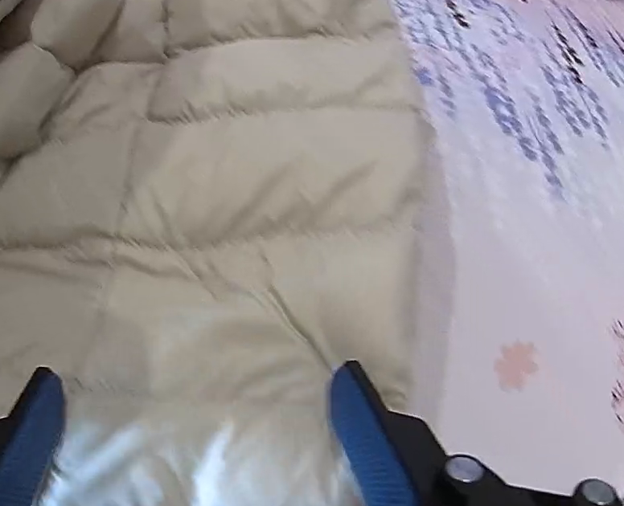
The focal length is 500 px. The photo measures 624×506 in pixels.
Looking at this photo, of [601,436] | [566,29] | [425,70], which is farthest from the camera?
[566,29]

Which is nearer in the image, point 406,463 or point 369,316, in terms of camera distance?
point 406,463

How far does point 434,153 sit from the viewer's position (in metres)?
0.242

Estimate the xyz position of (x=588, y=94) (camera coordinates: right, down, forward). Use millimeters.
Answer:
(196, -104, 291)

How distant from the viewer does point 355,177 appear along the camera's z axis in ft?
0.524

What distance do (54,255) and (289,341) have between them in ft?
0.287

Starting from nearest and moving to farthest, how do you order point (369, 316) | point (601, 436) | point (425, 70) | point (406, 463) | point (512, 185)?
point (406, 463)
point (369, 316)
point (601, 436)
point (512, 185)
point (425, 70)

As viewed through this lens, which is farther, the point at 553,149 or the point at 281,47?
the point at 553,149

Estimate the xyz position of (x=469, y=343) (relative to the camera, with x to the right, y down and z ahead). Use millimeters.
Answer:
(65, 36, 193)

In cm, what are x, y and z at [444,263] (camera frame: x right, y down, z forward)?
(5.8, 0.5, 21.0)

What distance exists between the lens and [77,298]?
0.145 meters

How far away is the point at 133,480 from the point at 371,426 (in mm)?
58

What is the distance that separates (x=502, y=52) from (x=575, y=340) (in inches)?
7.77

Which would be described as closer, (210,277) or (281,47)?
(210,277)

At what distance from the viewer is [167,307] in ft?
0.470

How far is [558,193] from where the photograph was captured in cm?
24.0

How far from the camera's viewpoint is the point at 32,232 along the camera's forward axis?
0.504 ft

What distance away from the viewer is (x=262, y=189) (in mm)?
163

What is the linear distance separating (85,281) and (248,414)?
74mm

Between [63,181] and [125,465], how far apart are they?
11.1cm

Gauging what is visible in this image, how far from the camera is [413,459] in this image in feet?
0.266

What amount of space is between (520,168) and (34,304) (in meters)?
0.234

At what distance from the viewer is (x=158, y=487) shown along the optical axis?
0.340ft
